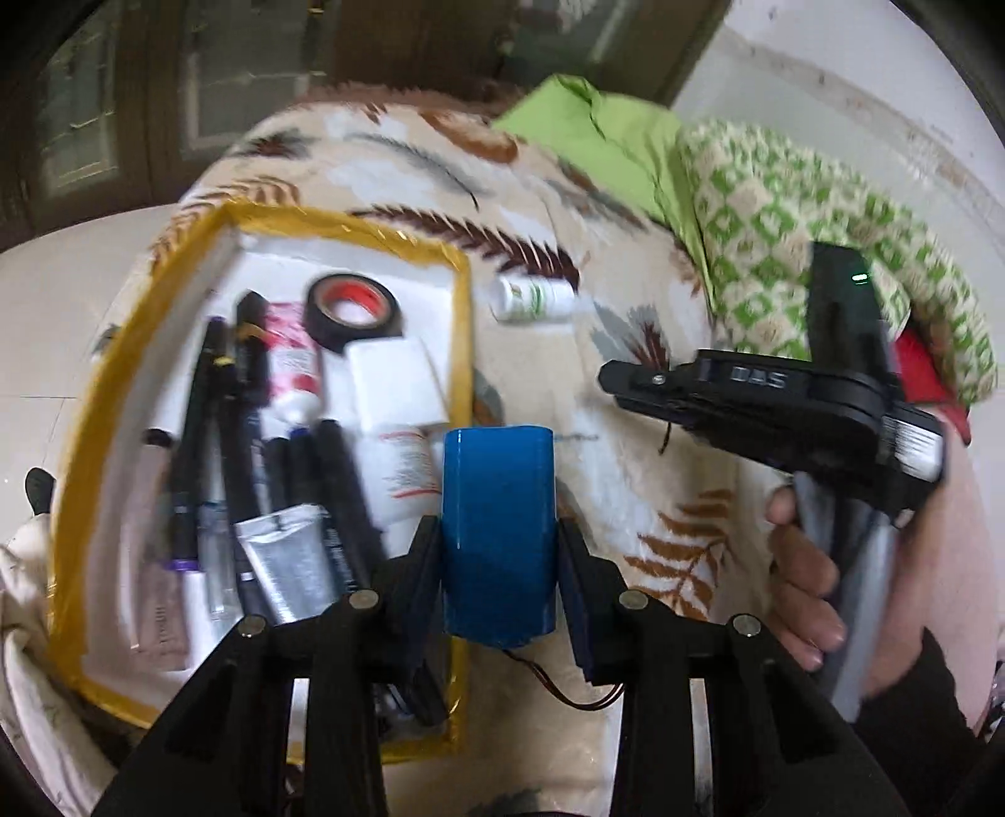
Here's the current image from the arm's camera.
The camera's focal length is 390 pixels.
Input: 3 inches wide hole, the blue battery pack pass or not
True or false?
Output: True
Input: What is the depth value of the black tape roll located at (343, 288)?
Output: The range from the camera to the black tape roll located at (343, 288) is 8.8 inches.
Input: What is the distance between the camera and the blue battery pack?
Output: The blue battery pack is at a depth of 4.5 inches.
